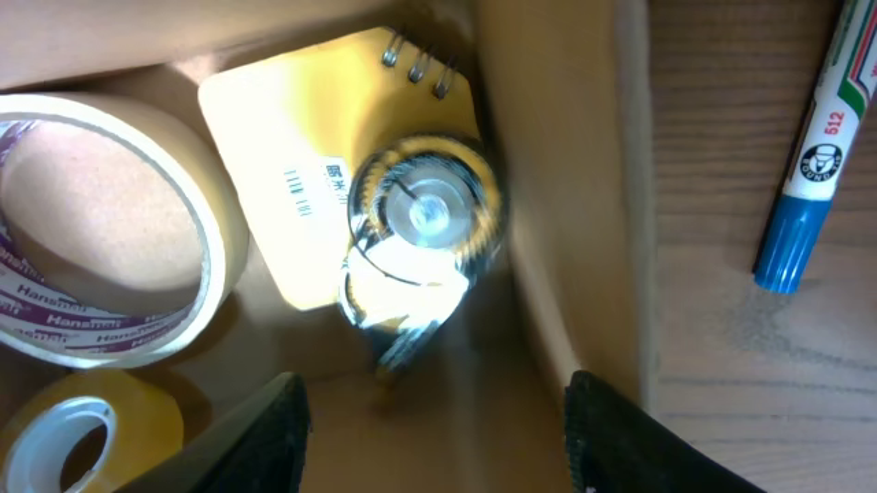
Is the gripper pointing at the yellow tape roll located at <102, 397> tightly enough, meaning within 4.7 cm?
no
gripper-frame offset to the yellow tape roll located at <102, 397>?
left 10.7 cm, down 3.3 cm, forward 3.6 cm
